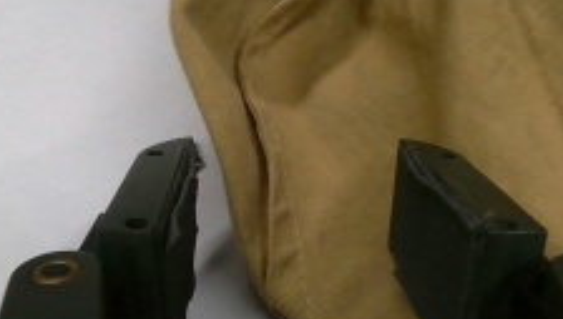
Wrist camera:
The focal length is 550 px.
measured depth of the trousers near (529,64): 12.9 cm
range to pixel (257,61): 12.9 cm
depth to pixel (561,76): 12.8 cm
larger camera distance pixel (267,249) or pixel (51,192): Pixel (51,192)
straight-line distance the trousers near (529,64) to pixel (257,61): 6.3 cm
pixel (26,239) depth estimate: 11.6 cm
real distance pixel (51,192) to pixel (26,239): 1.2 cm
